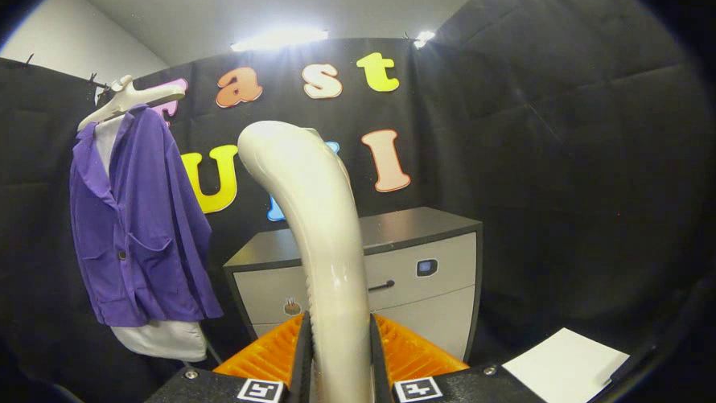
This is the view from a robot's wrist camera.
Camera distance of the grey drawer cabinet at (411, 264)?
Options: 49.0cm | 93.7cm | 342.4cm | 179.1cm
49.0cm

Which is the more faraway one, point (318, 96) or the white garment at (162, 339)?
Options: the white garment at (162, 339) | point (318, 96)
point (318, 96)

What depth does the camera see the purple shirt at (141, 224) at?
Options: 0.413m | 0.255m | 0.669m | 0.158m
0.413m

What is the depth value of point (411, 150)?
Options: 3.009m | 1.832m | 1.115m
1.115m

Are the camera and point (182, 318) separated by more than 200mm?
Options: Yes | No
Yes

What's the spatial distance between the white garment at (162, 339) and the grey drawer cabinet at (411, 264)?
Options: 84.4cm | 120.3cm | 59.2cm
59.2cm

